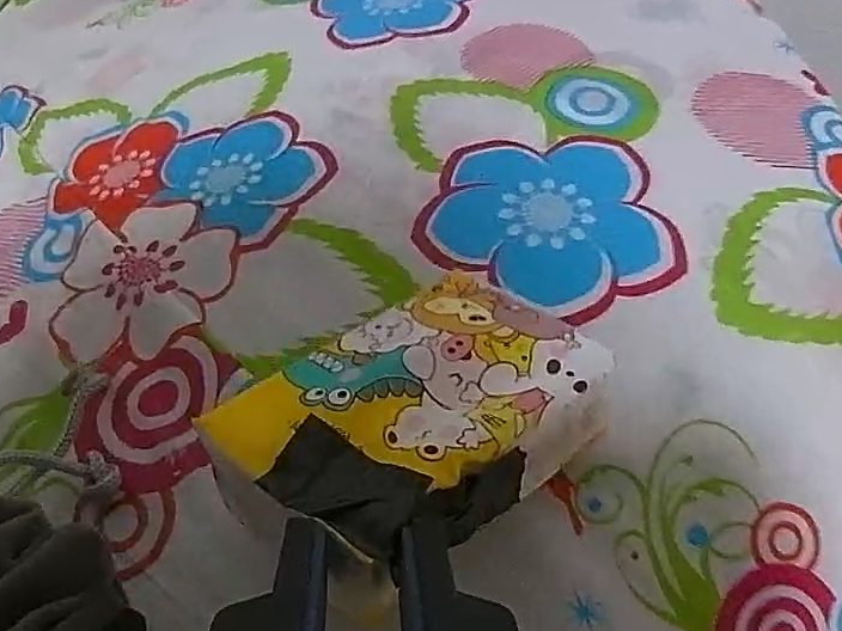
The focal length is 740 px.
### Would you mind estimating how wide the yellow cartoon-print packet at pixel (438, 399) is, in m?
0.049 m

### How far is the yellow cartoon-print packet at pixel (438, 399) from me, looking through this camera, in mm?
137 mm

